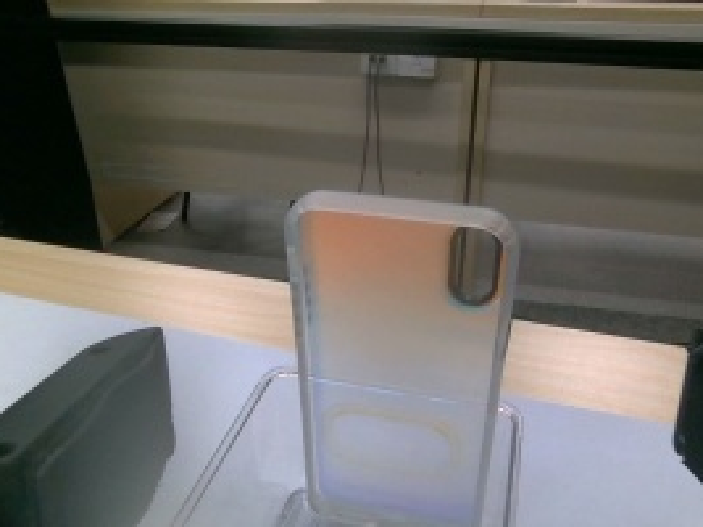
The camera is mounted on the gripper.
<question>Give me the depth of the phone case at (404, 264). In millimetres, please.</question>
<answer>183 mm.</answer>
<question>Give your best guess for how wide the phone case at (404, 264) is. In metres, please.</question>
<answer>0.073 m.</answer>
